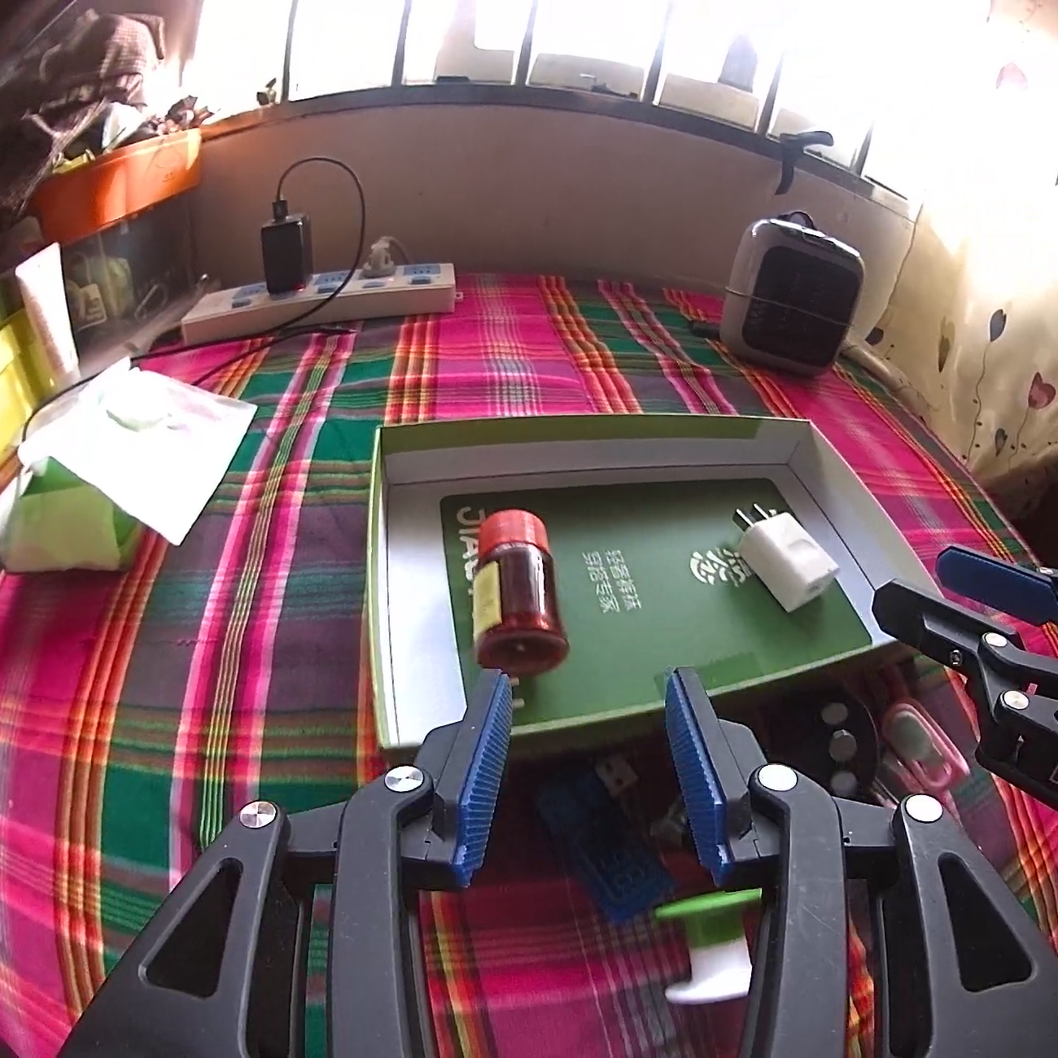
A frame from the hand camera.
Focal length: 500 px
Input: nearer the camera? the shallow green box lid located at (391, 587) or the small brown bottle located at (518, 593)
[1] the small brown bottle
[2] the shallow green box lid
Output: 1
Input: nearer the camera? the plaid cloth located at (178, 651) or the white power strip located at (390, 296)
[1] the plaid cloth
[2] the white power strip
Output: 1
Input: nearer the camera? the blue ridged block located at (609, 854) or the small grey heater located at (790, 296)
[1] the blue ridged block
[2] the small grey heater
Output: 1
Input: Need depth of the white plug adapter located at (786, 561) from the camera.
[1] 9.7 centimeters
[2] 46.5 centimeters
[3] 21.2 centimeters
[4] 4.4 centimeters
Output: 3
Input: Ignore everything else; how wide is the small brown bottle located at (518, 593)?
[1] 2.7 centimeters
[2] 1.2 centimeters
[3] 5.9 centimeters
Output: 1
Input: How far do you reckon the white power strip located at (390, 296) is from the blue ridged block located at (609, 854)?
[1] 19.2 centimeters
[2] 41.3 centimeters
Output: 2
